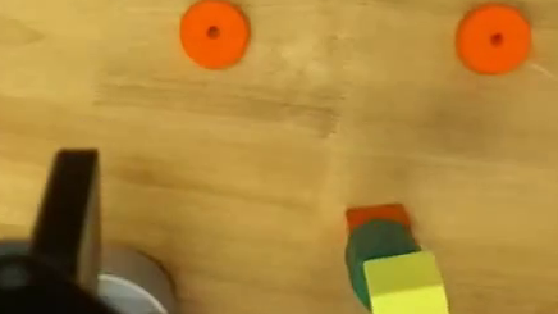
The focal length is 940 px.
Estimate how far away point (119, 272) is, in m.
0.495
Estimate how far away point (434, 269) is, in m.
0.443
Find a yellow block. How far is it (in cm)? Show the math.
Position in the image: (405, 277)
Edges: (371, 307), (445, 292)
Size in the image = sqrt((445 - 371)**2 + (307 - 292)**2) = 76 px
True size ~ 3.4 cm
Depth = focal length * true size / size in the image = 940 * 3.4 / 76 = 42.1 cm
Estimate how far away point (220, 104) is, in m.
0.517
